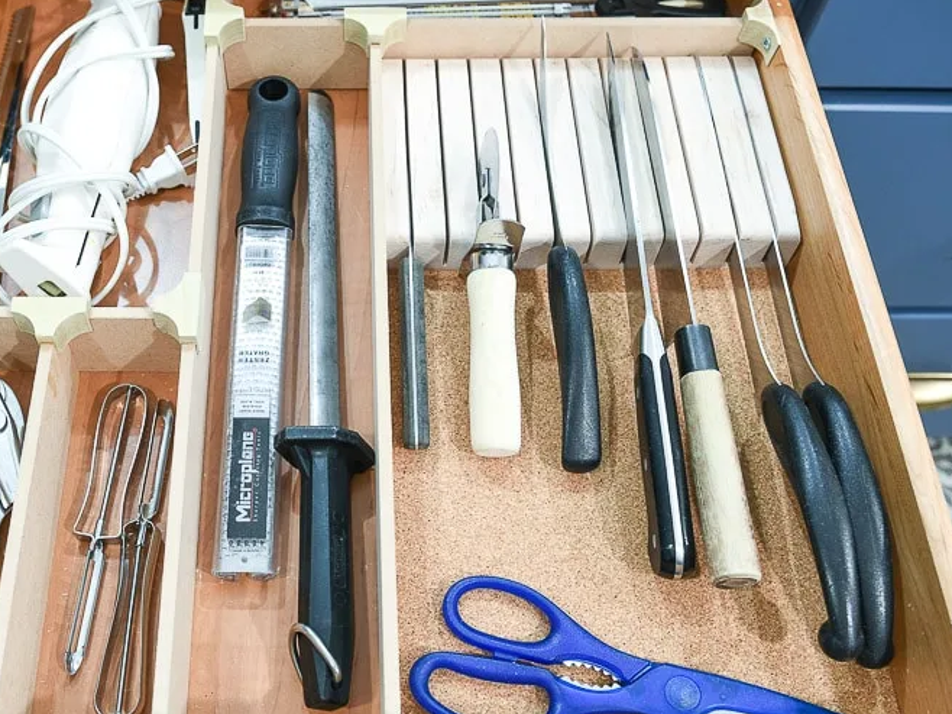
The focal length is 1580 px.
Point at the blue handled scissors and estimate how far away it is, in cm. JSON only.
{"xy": [628, 690], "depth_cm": 80.6}
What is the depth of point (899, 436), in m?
0.823
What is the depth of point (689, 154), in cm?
94.7
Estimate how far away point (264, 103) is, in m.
0.971
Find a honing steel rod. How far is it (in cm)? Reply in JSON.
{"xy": [323, 452], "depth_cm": 84.7}
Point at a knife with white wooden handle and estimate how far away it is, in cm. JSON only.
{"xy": [705, 406], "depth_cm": 84.8}
